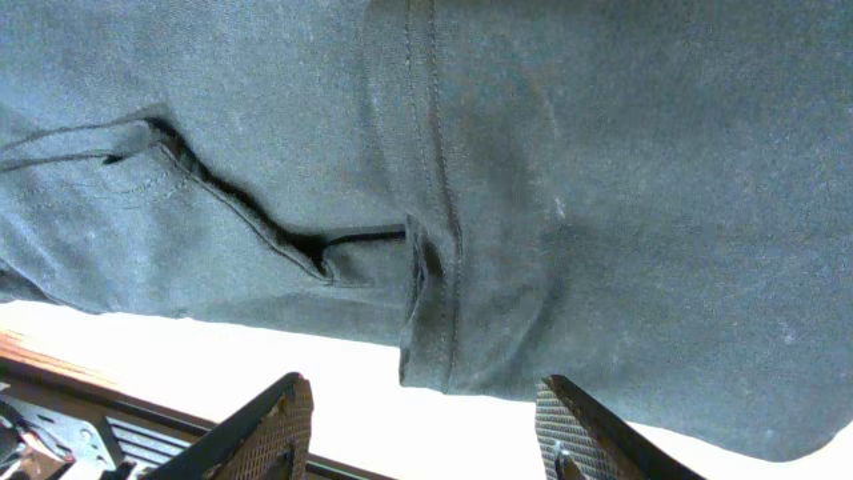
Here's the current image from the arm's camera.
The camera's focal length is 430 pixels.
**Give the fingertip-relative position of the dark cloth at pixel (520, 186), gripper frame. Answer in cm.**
right by 3.2, up by 2.8 and forward by 6.4

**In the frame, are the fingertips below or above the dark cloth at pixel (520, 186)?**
below

